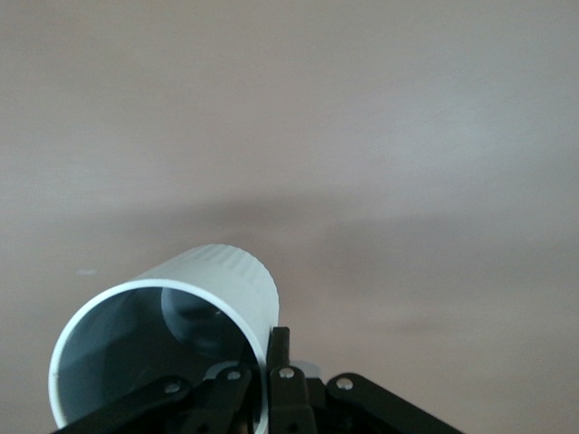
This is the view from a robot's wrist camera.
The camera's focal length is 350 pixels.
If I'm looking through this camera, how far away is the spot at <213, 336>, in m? 0.218 m
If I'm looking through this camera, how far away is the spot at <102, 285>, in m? 0.369 m
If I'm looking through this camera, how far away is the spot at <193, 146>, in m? 0.340 m
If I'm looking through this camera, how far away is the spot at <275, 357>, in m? 0.131 m
